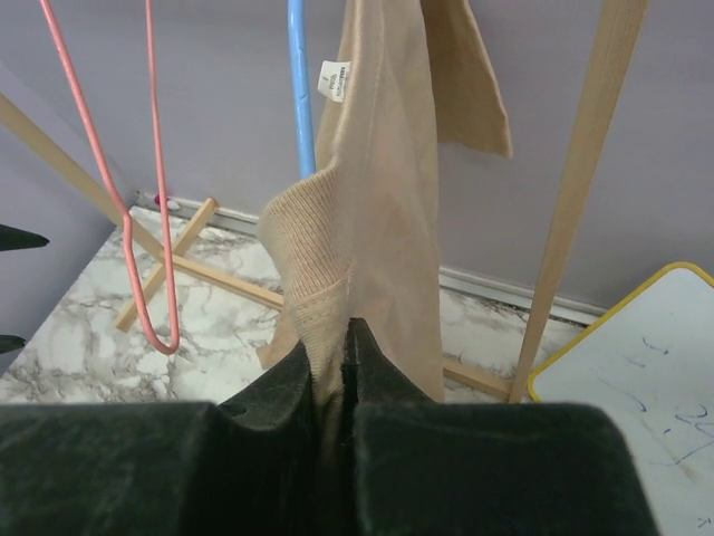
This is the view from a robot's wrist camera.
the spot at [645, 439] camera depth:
42.2 cm
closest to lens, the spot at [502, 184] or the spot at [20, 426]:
the spot at [20, 426]
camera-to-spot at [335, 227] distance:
10.7 cm
